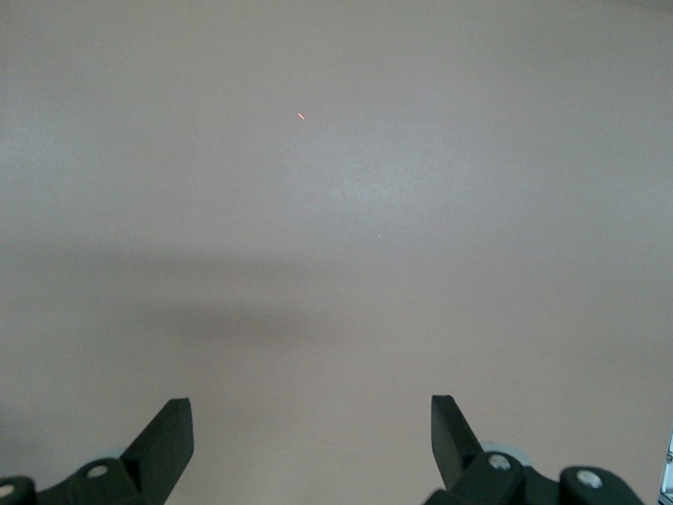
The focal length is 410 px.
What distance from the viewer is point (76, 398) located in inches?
22.48

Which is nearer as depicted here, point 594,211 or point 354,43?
point 354,43

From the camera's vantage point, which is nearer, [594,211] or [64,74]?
[64,74]

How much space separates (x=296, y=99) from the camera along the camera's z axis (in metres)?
0.547

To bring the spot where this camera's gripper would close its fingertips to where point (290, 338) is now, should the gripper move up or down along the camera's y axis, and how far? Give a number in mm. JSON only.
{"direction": "down", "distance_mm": 60}

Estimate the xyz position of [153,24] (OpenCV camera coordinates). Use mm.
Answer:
(-243, -300, 526)

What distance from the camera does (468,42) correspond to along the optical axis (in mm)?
553

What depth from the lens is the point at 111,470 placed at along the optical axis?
10.3 centimetres

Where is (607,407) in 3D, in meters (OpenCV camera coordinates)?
(0.414, 0.237, 0.622)

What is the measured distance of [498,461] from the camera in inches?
4.04

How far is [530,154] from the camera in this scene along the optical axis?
1.882 feet

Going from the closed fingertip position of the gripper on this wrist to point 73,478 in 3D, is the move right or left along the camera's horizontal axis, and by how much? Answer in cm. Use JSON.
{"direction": "left", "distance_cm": 5.5}

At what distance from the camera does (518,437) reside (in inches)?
24.37

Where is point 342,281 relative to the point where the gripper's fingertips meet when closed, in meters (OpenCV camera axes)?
(0.015, -0.021, 0.413)

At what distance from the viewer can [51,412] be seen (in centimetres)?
57.1

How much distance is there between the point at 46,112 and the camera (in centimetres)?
53.0

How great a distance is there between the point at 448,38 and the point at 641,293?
18.51 inches

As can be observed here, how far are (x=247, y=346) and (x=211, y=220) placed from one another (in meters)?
0.184

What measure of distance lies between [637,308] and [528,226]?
21.7 centimetres

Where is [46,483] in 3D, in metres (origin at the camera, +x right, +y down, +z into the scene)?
(-0.420, 0.329, 0.581)

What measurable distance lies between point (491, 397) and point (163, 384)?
482 mm

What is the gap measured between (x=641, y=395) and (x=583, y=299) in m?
0.185

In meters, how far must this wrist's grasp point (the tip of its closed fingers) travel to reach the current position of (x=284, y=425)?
0.476

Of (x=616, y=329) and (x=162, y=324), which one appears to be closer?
(x=162, y=324)

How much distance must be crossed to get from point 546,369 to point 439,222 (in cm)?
28.0
